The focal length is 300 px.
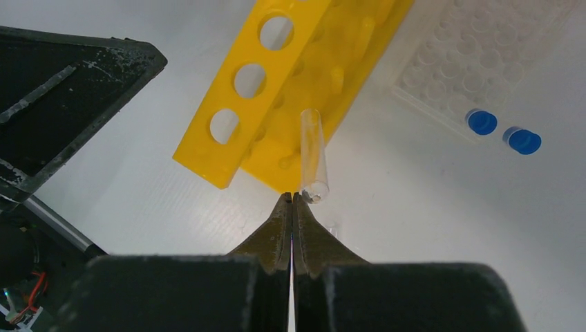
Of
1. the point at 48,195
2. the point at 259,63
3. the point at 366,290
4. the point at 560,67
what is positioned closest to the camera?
the point at 366,290

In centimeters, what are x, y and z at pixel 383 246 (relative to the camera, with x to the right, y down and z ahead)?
(7.7, 7.1, 26.2)

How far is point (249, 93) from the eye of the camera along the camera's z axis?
26.8 cm

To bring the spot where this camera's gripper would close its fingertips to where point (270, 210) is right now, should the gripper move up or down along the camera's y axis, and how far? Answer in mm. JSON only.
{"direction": "down", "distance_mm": 24}

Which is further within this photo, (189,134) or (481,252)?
(481,252)

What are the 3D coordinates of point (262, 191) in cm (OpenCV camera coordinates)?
(-3.0, 2.3, 27.3)

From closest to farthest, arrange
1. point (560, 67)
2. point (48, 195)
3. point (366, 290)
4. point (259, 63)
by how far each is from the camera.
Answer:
point (366, 290), point (259, 63), point (560, 67), point (48, 195)

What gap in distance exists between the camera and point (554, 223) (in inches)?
9.52

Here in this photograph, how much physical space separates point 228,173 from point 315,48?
0.131m

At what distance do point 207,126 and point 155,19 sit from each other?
0.528 feet

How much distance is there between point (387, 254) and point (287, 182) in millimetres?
109

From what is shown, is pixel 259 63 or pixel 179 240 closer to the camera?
pixel 259 63

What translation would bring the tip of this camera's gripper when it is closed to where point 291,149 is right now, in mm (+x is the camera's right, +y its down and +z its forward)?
(-2, -31, 104)

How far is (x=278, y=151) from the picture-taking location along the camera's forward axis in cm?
25.5

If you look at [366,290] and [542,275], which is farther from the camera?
[542,275]

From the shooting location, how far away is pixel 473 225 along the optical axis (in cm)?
25.1

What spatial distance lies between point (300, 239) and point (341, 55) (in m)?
0.192

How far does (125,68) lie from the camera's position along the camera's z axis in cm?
13.5

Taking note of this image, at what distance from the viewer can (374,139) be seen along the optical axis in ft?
0.839

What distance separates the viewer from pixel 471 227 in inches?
9.88

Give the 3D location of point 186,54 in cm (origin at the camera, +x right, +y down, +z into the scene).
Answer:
(-10.1, -10.2, 27.3)

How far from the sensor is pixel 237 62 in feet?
0.581

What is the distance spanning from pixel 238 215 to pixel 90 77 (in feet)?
0.575

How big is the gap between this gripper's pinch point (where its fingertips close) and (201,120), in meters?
0.079

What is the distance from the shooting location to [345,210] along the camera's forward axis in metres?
0.264

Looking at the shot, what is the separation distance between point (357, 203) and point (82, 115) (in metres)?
0.207

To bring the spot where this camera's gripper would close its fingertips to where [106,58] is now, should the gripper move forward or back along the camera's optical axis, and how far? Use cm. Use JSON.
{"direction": "back", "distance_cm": 1.8}
